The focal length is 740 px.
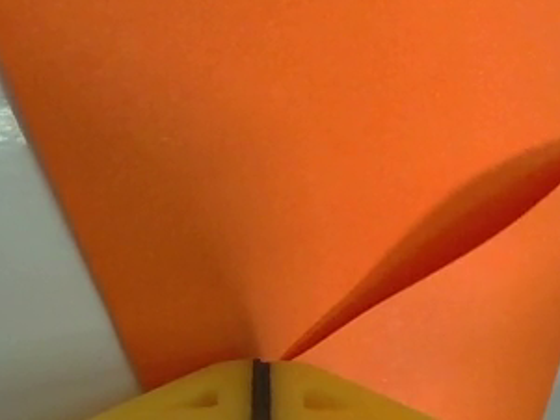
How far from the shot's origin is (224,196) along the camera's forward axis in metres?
0.091

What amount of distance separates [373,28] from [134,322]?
5.1cm

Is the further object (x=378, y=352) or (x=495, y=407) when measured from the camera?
(x=495, y=407)

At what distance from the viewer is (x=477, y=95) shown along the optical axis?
117mm

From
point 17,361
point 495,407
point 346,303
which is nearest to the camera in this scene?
point 17,361

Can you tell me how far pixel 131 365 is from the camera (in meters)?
0.088

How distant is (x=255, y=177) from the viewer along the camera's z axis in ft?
0.307

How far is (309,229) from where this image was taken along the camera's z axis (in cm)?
10.0

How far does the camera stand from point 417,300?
0.114m

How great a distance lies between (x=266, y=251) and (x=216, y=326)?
1.1 centimetres

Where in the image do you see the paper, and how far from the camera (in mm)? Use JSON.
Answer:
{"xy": [272, 15], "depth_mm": 91}

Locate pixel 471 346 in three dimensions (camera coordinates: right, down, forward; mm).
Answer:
(31, 22, 125)

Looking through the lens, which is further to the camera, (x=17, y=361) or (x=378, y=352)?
(x=378, y=352)

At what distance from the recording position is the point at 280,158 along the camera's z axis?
0.313 feet

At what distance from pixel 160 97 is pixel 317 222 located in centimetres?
2.9

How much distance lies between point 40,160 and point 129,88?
0.013 metres

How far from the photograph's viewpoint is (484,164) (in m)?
0.120

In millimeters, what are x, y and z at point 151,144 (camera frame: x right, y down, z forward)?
(-15, -8, 84)
